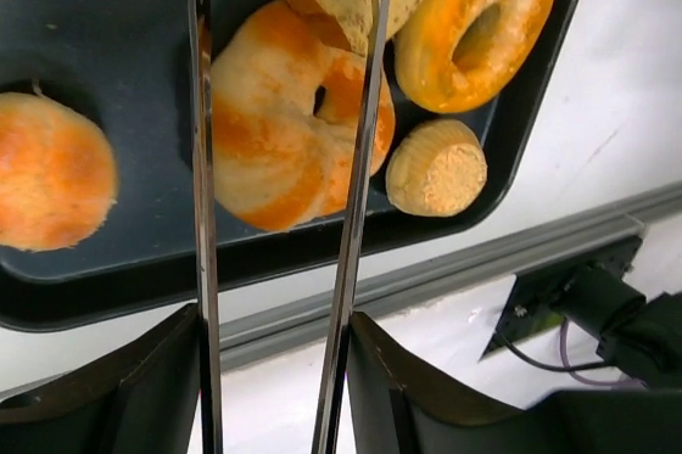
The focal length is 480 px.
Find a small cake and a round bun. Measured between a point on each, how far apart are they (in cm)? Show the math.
Small cake: at (436, 167), depth ≈ 27.9 cm
Round bun: at (24, 172), depth ≈ 17.8 cm
Gap across the image ≈ 18.6 cm
Depth gap = 27.9 - 17.8 = 10.1 cm
Distance = √(gap across the image² + depth gap²) = √(18.6² + 10.1²) = 21.2 cm
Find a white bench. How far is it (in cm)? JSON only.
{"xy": [633, 88], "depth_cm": 38.1}
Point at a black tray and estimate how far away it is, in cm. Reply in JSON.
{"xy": [99, 287], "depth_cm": 25.6}
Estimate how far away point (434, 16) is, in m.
0.226
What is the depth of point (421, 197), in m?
0.289
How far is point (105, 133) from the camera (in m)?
0.220
